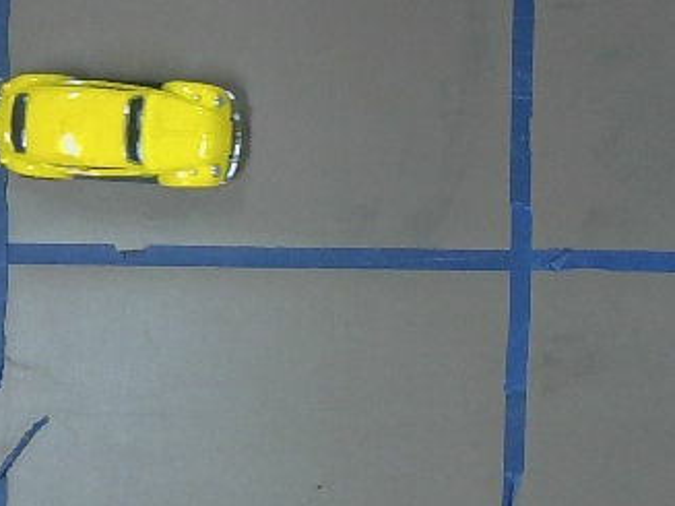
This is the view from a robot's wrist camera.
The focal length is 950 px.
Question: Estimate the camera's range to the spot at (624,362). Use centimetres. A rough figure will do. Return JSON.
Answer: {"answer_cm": 45}

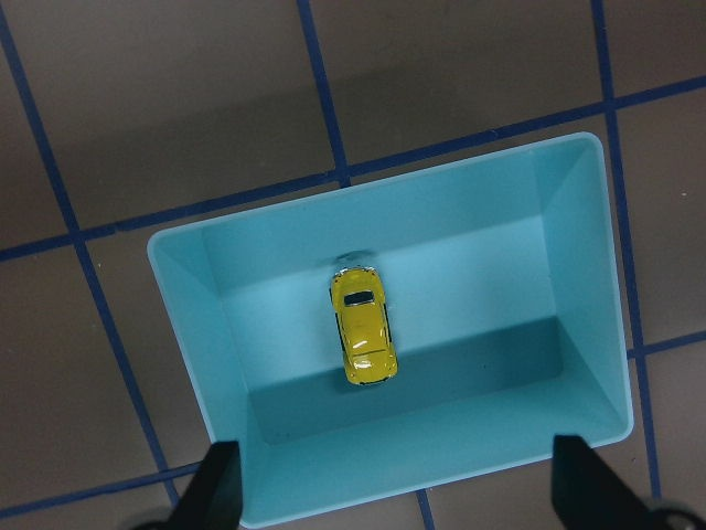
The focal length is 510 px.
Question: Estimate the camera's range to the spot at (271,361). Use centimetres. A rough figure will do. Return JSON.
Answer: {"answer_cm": 48}

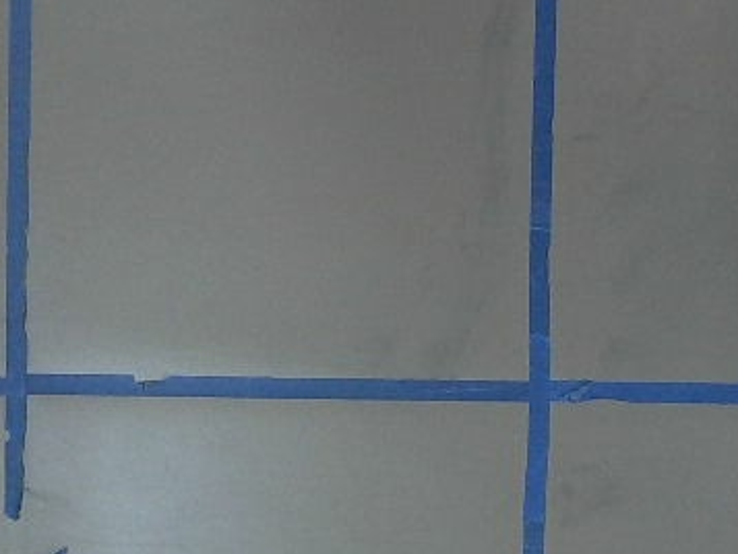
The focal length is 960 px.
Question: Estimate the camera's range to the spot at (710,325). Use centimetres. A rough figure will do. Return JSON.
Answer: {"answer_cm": 45}

